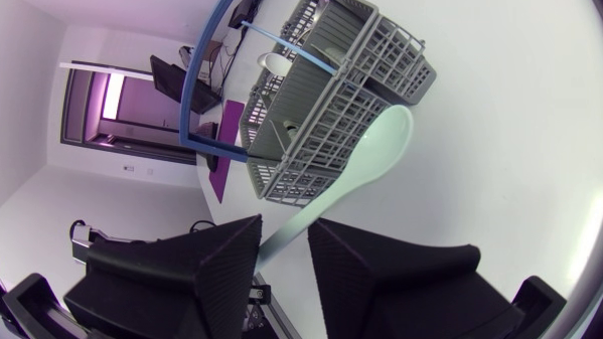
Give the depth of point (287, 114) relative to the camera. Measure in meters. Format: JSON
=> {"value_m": 0.263}
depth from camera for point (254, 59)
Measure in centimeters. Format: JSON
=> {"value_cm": 68.9}
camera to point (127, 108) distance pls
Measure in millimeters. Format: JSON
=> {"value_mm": 3238}
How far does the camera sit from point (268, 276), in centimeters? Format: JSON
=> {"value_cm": 43.8}
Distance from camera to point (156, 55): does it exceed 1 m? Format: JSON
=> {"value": true}
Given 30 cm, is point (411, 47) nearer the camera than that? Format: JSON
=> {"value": true}
